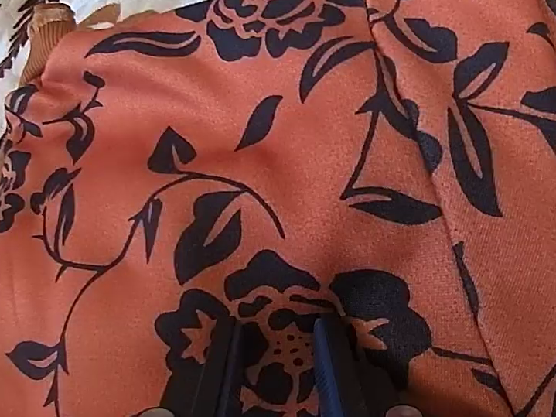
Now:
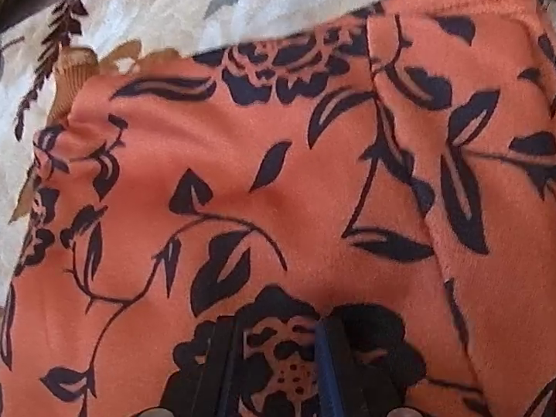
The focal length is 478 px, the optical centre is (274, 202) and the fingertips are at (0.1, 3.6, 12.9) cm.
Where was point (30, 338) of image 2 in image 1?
out of view
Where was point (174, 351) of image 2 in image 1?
[156, 321]
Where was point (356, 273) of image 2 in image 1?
[358, 237]
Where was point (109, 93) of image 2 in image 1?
[85, 49]
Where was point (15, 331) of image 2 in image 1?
out of view
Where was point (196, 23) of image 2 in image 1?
out of view
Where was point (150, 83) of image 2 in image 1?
[130, 37]
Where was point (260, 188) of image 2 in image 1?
[249, 146]
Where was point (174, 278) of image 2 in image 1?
[154, 241]
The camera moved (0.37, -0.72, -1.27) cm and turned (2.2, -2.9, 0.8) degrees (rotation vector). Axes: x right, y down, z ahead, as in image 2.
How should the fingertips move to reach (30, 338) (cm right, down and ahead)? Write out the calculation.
In image 1: out of view, so can't triangulate
Depth by eye ≈ 17.3 cm
Right of the camera ≈ -10.1 cm
Down from the camera ≈ 5.6 cm
Offset = (right, down, depth) - fingertips = (-10.1, 5.6, 17.3) - (0.1, 3.6, 12.9) = (-10.2, 2.0, 4.4) cm
Would the fingertips close on that exact spot? no
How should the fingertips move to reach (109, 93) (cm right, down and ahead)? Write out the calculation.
In image 1: (85, 49)
Lens distortion: too large to triangulate
Depth by eye ≈ 20.3 cm
Right of the camera ≈ -7.5 cm
Down from the camera ≈ -5.0 cm
Offset = (right, down, depth) - fingertips = (-7.5, -5.0, 20.3) - (0.1, 3.6, 12.9) = (-7.6, -8.6, 7.4) cm
Would the fingertips close on that exact spot? no
